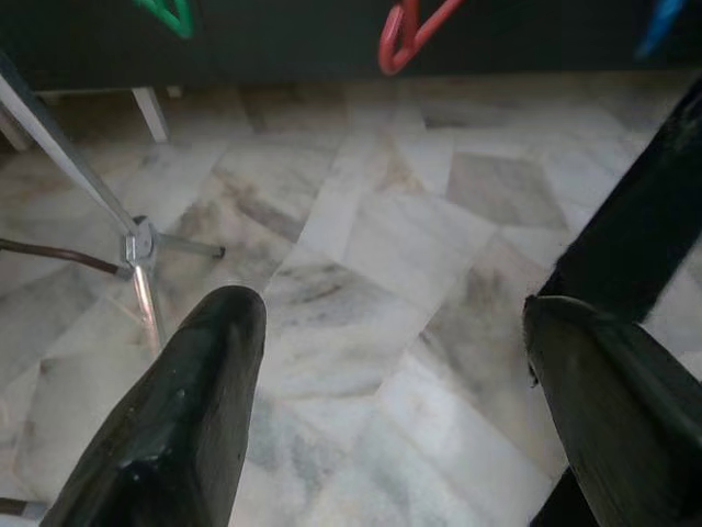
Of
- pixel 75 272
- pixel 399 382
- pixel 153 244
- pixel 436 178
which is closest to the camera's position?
pixel 153 244

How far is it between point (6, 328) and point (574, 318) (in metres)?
1.08

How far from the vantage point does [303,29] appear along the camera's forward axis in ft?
3.07

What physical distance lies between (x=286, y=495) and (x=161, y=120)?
1.01 meters

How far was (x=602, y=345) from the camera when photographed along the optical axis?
74 mm

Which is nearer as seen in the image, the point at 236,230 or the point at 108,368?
the point at 108,368

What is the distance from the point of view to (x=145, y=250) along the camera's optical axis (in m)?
0.65

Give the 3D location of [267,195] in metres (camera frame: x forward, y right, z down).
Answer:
(1.097, -0.220, -0.169)

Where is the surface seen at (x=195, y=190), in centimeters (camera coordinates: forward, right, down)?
(111.1, -40.2, -18.6)

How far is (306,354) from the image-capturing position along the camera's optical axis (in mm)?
828

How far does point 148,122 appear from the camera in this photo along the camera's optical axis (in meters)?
1.19

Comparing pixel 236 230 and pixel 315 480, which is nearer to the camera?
pixel 315 480

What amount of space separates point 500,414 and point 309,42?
84.2 cm

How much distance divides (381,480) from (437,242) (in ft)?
1.68

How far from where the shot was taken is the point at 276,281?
3.051ft

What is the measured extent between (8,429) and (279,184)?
2.380 feet

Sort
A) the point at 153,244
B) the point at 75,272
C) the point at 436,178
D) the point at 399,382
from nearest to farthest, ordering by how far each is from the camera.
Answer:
the point at 153,244
the point at 399,382
the point at 75,272
the point at 436,178

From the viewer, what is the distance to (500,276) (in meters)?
0.94

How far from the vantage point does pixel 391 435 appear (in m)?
0.73

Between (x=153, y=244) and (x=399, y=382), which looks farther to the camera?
(x=399, y=382)

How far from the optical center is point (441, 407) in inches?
30.06

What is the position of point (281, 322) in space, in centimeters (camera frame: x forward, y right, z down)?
(87.0, -14.6, 11.3)

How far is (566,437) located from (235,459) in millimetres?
64
